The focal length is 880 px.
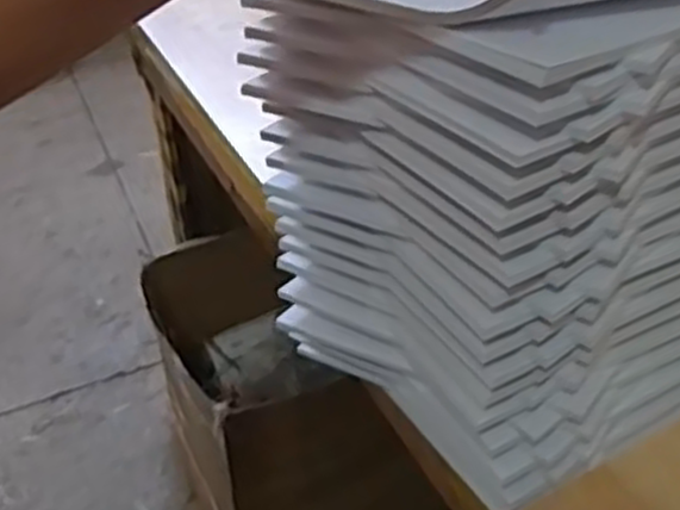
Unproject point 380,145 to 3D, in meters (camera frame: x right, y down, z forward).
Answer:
(0.021, -0.054, 0.430)

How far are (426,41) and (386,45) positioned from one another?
30 millimetres

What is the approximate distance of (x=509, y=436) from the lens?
1.489 ft

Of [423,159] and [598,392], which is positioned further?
[598,392]

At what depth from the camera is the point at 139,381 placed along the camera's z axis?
181.3 cm

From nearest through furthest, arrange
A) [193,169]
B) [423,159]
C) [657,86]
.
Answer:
1. [657,86]
2. [423,159]
3. [193,169]

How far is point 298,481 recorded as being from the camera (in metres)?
1.104

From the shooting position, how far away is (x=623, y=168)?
1.212 ft

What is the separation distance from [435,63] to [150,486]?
1357 millimetres

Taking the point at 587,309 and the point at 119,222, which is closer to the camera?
the point at 587,309

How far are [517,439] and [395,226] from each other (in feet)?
0.412

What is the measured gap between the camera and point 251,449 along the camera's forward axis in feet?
3.435

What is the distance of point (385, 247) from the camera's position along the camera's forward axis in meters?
0.480

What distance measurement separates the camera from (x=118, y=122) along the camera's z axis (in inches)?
107.95

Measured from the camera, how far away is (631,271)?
0.425 metres

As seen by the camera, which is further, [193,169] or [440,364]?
[193,169]

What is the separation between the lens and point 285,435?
103.9 centimetres

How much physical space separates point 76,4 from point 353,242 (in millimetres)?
222

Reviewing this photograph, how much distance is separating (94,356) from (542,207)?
1641 mm

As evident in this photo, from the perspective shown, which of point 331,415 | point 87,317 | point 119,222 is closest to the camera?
point 331,415

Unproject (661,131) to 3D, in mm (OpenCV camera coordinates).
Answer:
(146, -56, 380)

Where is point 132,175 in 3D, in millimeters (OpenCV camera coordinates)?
(-565, -230, 2546)

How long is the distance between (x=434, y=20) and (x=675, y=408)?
0.287 meters
